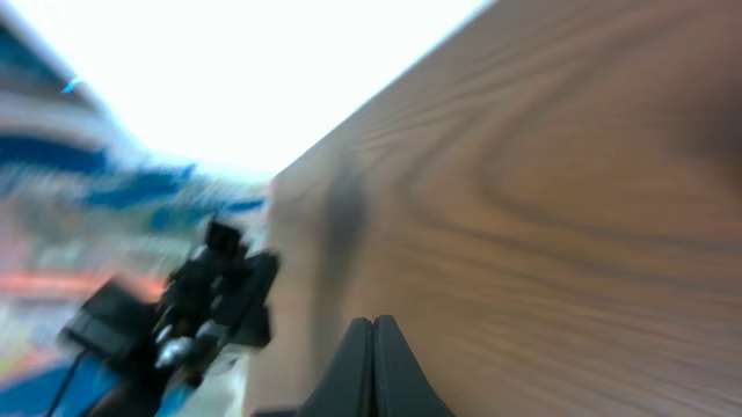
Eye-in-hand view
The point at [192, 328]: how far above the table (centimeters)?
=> 13.3
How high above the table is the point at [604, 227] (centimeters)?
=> 0.0
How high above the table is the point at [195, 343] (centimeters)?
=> 12.9
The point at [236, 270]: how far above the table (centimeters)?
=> 10.4
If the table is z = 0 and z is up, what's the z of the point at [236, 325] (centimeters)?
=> 9.8
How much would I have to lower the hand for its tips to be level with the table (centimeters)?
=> 9.1
